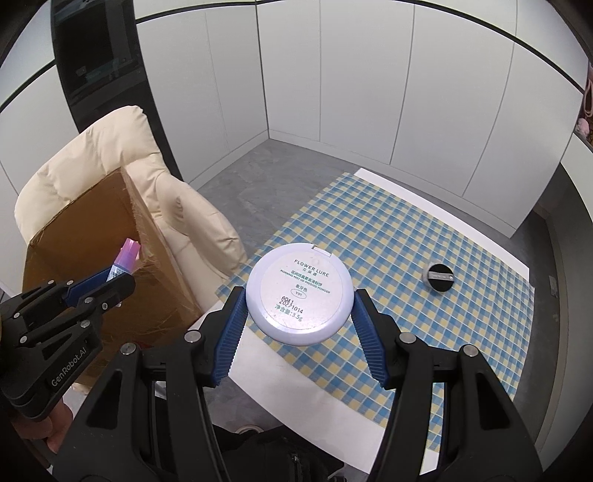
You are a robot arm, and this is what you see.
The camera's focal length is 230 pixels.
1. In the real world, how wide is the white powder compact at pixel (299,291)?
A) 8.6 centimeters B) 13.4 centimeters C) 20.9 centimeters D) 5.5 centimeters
D
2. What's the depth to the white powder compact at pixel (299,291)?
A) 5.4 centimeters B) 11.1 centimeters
B
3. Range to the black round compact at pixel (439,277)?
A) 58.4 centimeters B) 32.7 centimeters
B
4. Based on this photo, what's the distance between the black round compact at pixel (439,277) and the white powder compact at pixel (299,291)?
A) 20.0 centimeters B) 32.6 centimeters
B
